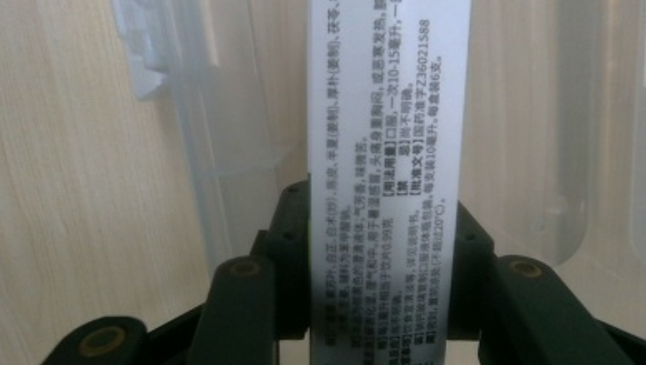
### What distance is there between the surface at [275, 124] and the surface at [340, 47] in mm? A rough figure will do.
142 millimeters

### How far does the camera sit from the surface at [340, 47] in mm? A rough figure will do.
62 millimeters

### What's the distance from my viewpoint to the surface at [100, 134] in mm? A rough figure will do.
201 millimeters

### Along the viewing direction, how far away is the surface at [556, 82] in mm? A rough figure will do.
197 millimeters

